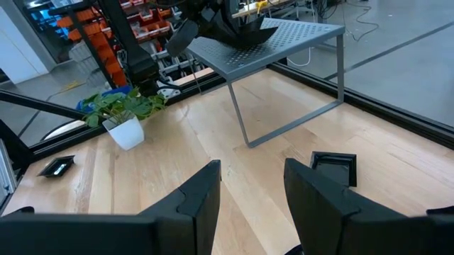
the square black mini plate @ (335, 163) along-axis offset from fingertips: 209 millimetres
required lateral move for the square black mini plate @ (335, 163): right
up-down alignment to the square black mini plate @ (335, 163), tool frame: down: 115 millimetres
